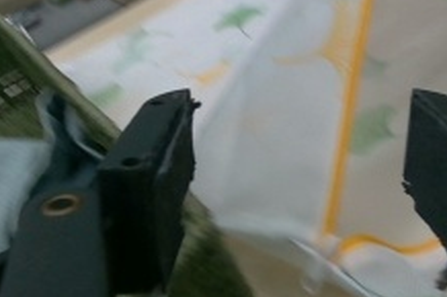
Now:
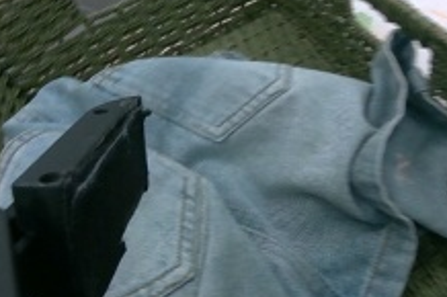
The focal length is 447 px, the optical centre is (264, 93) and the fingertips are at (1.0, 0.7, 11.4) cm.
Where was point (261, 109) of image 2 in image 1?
out of view
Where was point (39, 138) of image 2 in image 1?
out of view
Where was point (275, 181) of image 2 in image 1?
out of view
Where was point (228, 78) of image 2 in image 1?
out of view
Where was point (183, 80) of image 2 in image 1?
out of view
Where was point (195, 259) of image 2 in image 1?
out of view
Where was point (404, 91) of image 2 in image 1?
[54, 144]
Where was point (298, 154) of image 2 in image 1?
out of view
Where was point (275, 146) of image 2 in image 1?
out of view
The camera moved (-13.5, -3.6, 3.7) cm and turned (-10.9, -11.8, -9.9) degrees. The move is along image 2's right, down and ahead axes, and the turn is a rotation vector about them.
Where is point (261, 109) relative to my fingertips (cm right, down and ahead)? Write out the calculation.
Match in image 1: out of view, so can't triangulate
Depth by eye ≈ 26.4 cm
Right of the camera = (x - centre x) * depth / focal length = (261 - 264) * 26.4 / 447 = -0.2 cm
Down from the camera = (y - centre y) * depth / focal length = (109 - 93) * 26.4 / 447 = 0.9 cm
Offset = (right, down, depth) - fingertips = (-0.2, 0.9, 26.4) - (1.0, 0.7, 11.4) = (-1.2, 0.2, 15.0) cm
Between the fingers? no
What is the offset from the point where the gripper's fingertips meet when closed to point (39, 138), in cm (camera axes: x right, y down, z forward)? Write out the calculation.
Match in image 1: out of view, so can't triangulate
Depth by eye ≈ 24.6 cm
Right of the camera = (x - centre x) * depth / focal length = (39 - 264) * 24.6 / 447 = -12.4 cm
Down from the camera = (y - centre y) * depth / focal length = (138 - 93) * 24.6 / 447 = 2.5 cm
Offset = (right, down, depth) - fingertips = (-12.4, 2.5, 24.6) - (1.0, 0.7, 11.4) = (-13.4, 1.8, 13.2) cm
Between the fingers? no
